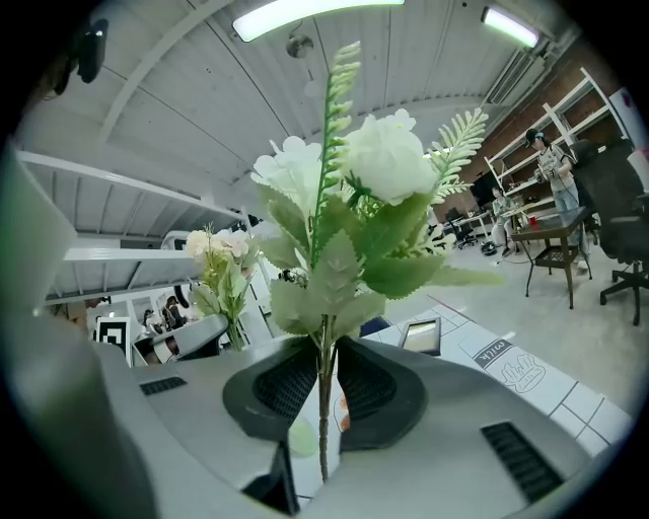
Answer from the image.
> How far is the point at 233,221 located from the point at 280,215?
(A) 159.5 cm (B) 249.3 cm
A
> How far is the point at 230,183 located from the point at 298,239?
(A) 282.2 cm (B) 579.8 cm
A
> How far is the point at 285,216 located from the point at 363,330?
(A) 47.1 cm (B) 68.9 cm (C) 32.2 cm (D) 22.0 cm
B
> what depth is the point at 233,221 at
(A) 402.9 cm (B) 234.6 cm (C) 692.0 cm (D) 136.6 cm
D
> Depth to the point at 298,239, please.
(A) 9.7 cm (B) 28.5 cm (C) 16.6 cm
A
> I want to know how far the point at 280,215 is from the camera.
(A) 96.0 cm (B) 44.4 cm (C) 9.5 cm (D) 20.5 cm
C
